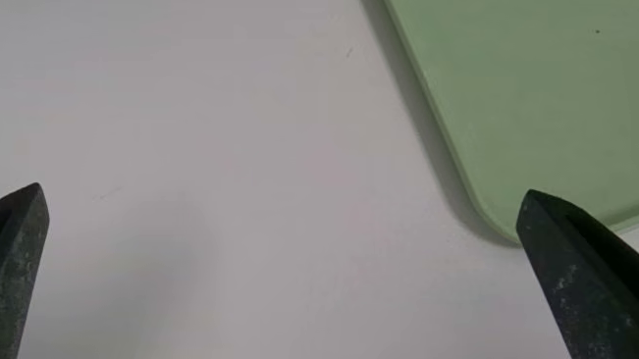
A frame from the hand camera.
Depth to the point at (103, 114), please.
28.9 centimeters
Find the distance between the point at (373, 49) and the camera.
30.6 centimeters
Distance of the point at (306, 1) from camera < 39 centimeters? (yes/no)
yes
